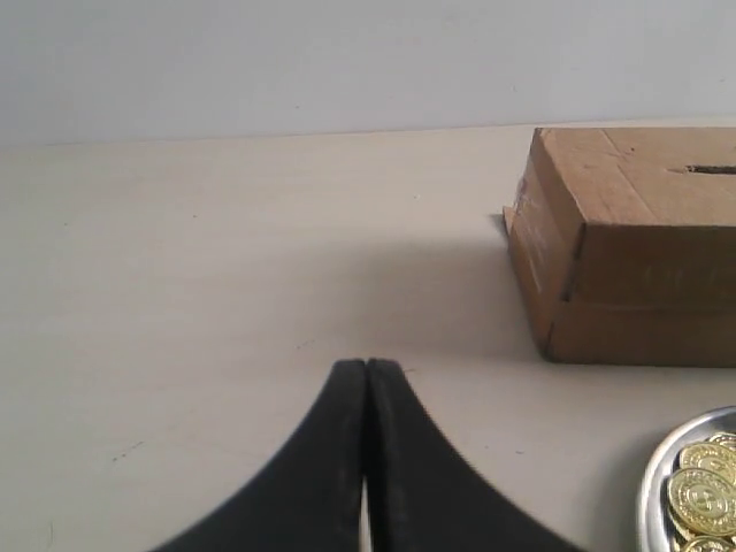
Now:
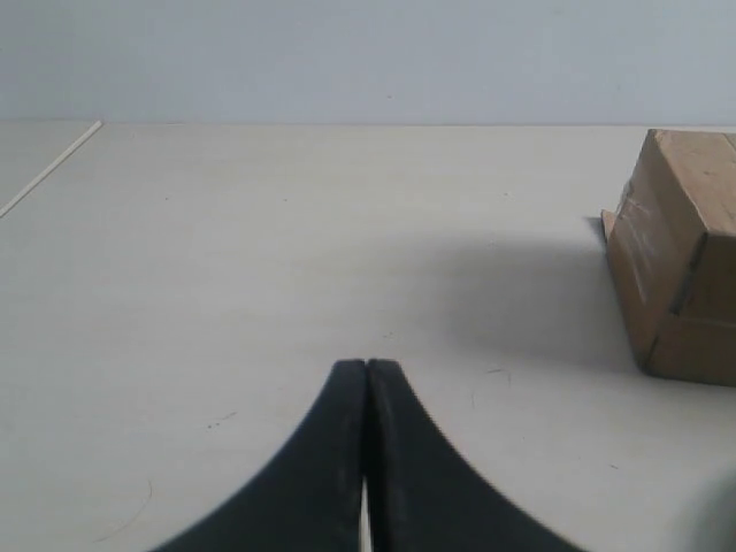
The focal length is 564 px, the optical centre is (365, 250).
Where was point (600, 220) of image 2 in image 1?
[502, 216]
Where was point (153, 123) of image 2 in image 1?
[49, 144]
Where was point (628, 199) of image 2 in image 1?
[522, 195]
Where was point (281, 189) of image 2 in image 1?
[188, 205]
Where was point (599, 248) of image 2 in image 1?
[502, 244]
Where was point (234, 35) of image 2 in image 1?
[129, 49]
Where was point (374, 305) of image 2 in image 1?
[287, 316]
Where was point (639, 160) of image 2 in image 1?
[529, 158]
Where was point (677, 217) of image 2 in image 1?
[561, 210]
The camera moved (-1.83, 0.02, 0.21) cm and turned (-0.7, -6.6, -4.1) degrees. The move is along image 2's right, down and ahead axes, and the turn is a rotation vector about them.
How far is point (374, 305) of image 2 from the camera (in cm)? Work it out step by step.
In image 1: (287, 316)
Lens distortion: small
With the camera's turn undone = (287, 316) rotated by (0.7, 6.6, 4.1) degrees = (348, 305)
Parallax in x = 348 - 374 = -26 px
Pixels from centre = 348 - 365 = -17 px
Depth = (focal length * move right - pixels from centre * move ahead) / parallax = (564 * (-1.83) - (-17) * 0.21) / (-26) = (-1032.12 - (-3.57)) / (-26) = -1028.55 / (-26) = 39.6 cm
